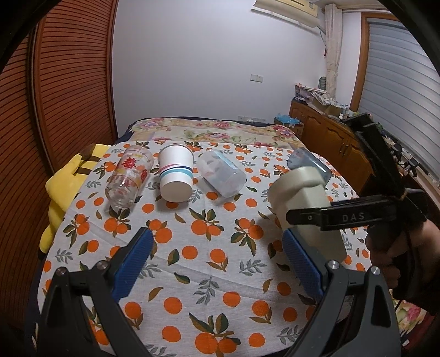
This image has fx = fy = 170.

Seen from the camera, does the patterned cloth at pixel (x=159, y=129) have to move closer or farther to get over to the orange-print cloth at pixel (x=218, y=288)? closer
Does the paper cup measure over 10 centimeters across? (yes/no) No
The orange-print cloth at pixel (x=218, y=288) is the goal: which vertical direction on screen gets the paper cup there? down
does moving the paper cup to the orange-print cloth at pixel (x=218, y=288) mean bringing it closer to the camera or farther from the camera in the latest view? closer
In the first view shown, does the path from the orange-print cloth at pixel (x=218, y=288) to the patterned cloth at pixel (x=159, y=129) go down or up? up
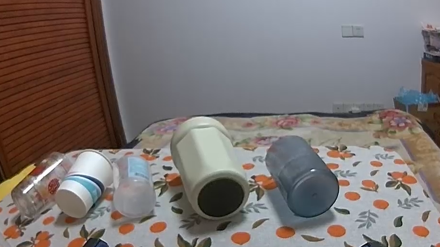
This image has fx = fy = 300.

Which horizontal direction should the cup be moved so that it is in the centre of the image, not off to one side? right
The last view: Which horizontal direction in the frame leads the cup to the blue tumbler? right
